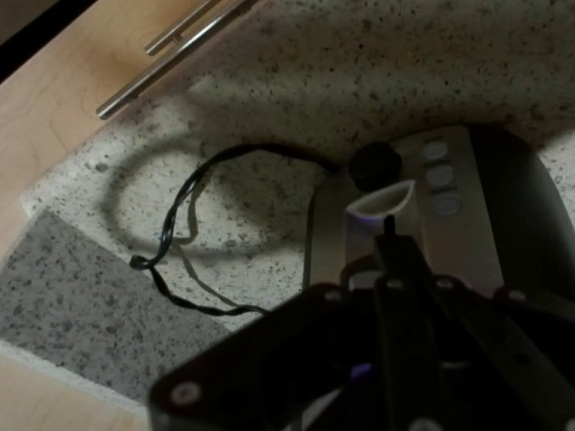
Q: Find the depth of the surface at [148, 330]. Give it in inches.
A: It's 15.2 in away.
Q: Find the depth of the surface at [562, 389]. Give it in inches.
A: It's 2.9 in away.
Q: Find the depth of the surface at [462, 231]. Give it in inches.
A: It's 7.5 in away.
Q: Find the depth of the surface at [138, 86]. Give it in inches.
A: It's 14.5 in away.
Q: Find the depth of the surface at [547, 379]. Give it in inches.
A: It's 3.1 in away.
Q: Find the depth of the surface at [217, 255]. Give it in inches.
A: It's 14.8 in away.
